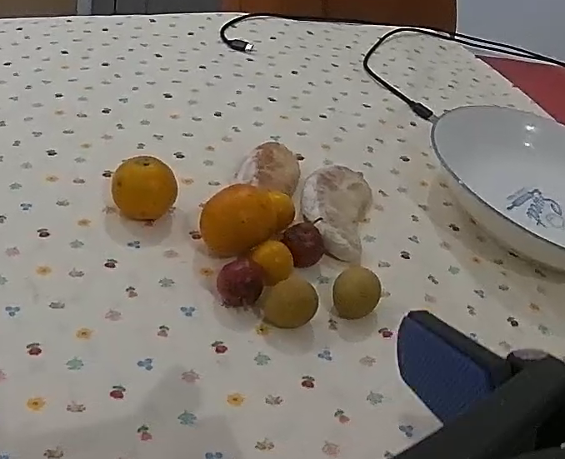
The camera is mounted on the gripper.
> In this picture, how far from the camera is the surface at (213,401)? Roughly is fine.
Looks like 11 in.
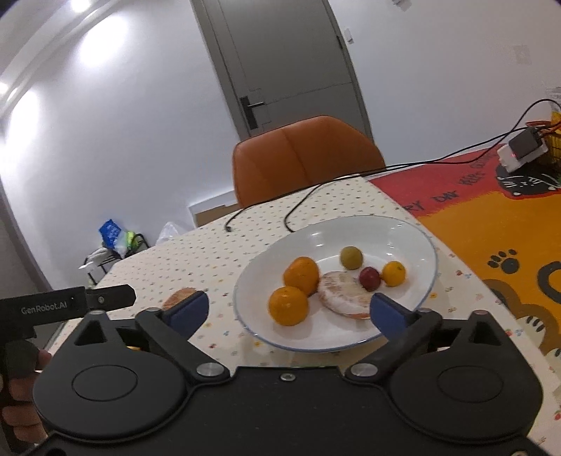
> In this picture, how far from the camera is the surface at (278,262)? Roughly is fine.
Looks like 13 in.
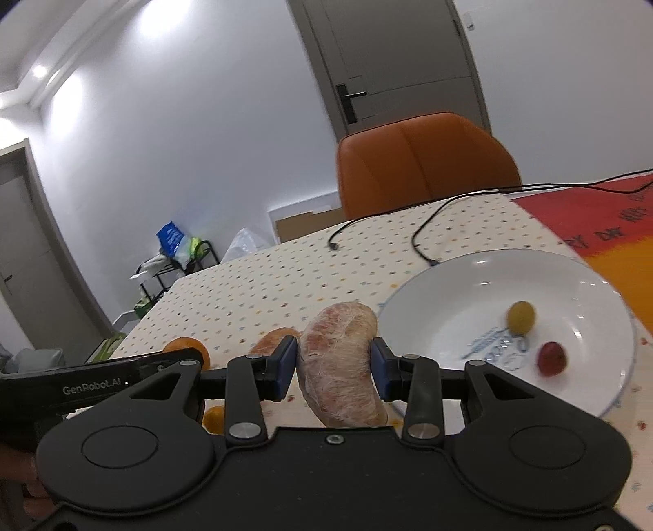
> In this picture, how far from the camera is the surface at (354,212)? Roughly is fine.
Looks like 24 in.
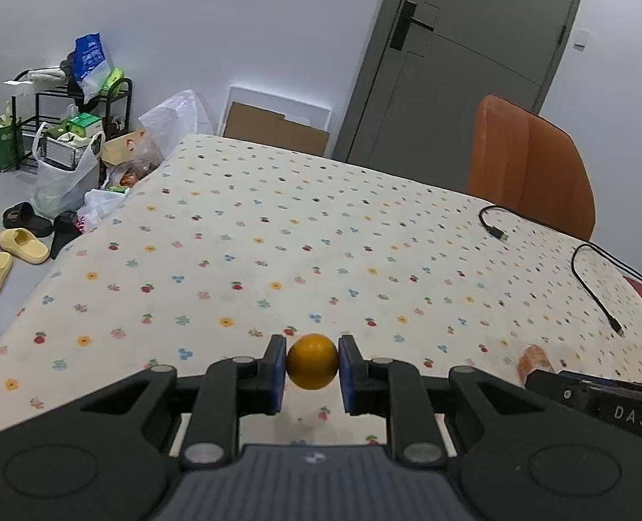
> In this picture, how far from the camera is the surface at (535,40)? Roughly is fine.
Looks like 51 in.
